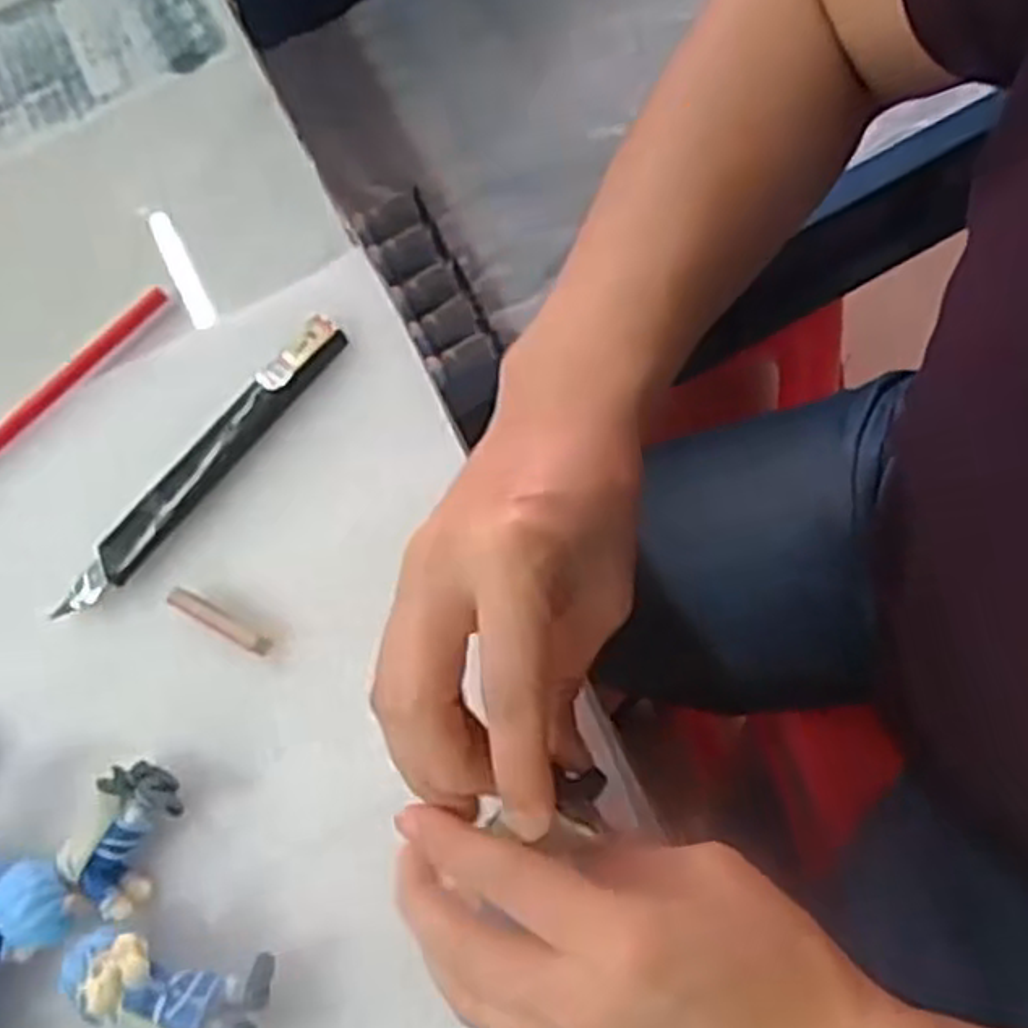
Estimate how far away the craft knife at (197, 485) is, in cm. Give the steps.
Edge pixels: (335, 323), (59, 619)
Actual span parallel to the image plane ~ 14.6 cm
Span in pixels = sqrt((335 - 59)**2 + (619 - 323)**2) = 405 px
Focal length ~ 1010 px
Distance = focal length * actual span / span in pixels = 1010 * 14.6 / 405 = 36.4 cm
